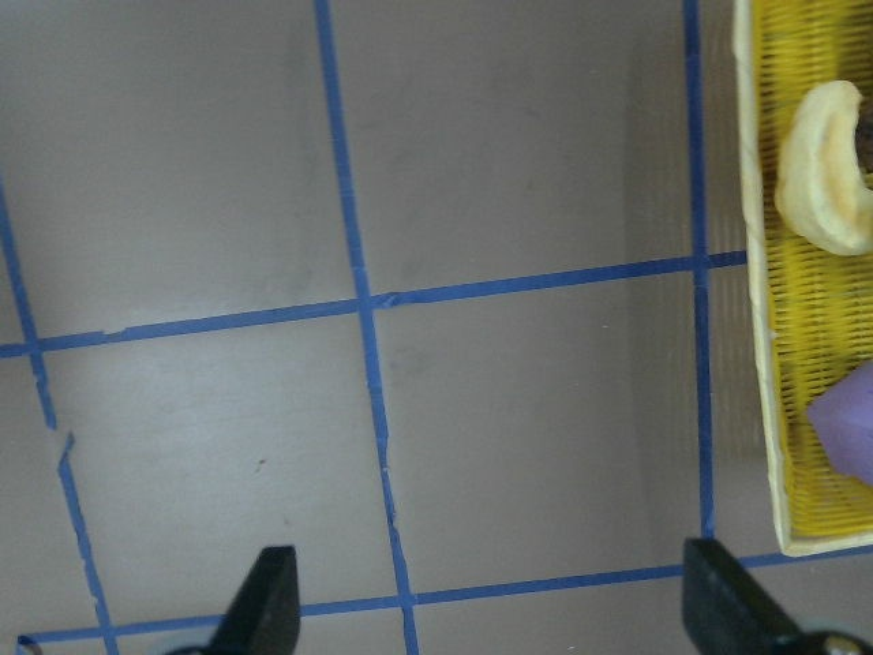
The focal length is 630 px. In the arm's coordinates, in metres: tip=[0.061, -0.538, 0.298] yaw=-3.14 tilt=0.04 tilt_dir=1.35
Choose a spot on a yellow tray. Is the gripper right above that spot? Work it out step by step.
Yellow tray: at (793, 44)
Going straight down, the gripper lands at: (463, 349)
Offset right in the image ≈ 0.215 m
Offset up in the image ≈ 0.200 m
Image right, in the arm's axes = (cos(yaw), sin(yaw)) = (cos(-3.14), sin(-3.14)) = (-1.000, -0.002)
Image up, in the arm's axes = (-sin(yaw), cos(yaw)) = (0.002, -1.000)
Move = offset right × image right + offset up × image up = 0.215 × (-1.000, -0.002) + 0.200 × (0.002, -1.000) = (-0.215, -0.200) m
Target = tip + move = (0.061, -0.538) + (-0.215, -0.200) = (-0.154, -0.738) m
Distance to move = √((-0.215)² + (-0.200)²) = 0.294 m
Lined up (within 0.02 m)? 0.294 ≥ 0.02, so no
